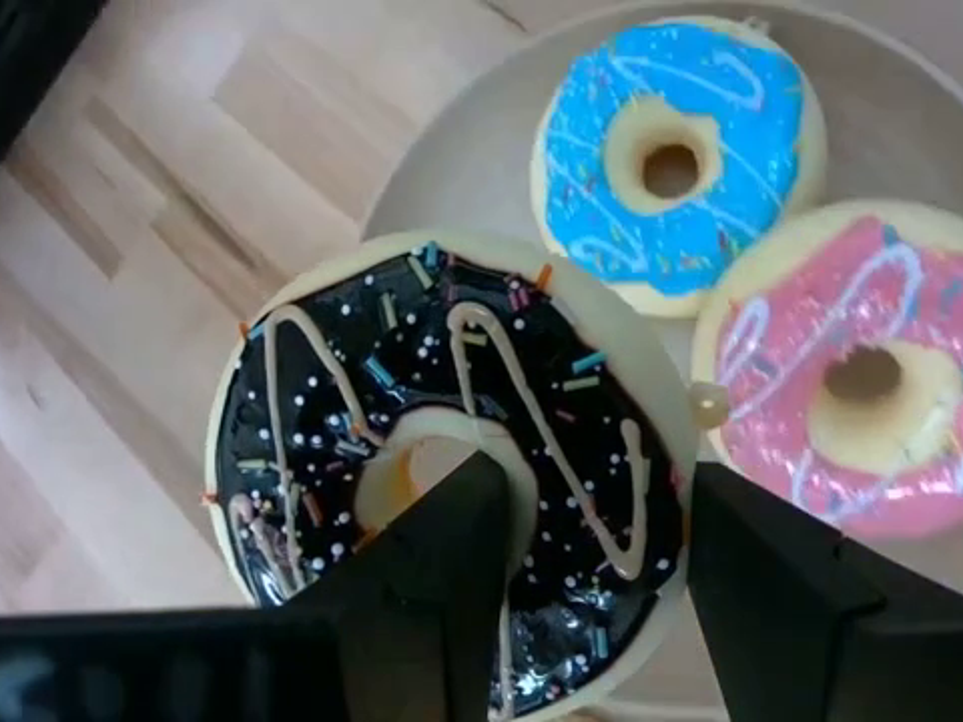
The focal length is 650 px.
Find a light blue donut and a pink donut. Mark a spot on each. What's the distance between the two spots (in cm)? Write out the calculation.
Light blue donut: at (721, 79), depth ≈ 16.8 cm
Pink donut: at (881, 289), depth ≈ 14.3 cm
Gap across the image ≈ 6.4 cm
Depth gap = 16.8 − 14.3 = 2.5 cm
Straight-line distance = √(gap across the image² + depth gap²) = √(6.4² + 2.5²) = 6.9 cm
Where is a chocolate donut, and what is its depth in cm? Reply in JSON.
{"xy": [436, 331], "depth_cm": 9.7}
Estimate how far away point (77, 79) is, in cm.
29.5
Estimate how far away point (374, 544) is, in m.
0.071
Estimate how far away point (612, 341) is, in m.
0.095
